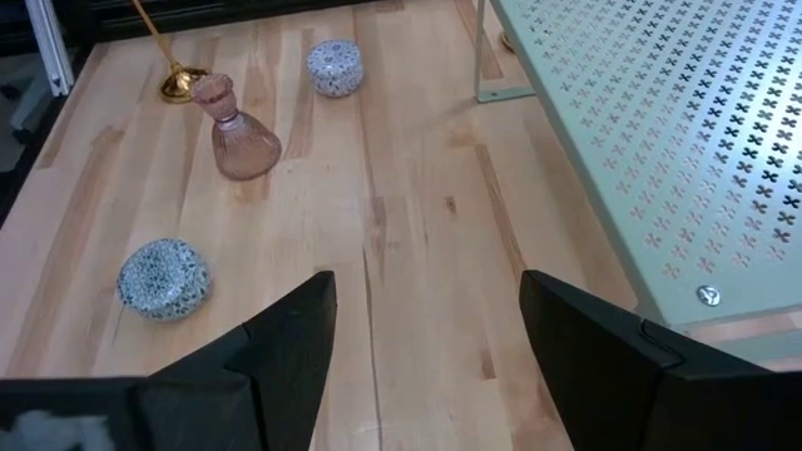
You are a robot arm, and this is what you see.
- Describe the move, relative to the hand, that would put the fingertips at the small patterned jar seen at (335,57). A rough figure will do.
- Using the gripper's own axes, the move from the fingertips to the small patterned jar seen at (335,57) is 8 centimetres to the left, 7 centimetres up and 39 centimetres forward.
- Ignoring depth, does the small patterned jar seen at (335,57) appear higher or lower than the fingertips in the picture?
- In the picture, the small patterned jar seen at (335,57) appears higher than the fingertips.
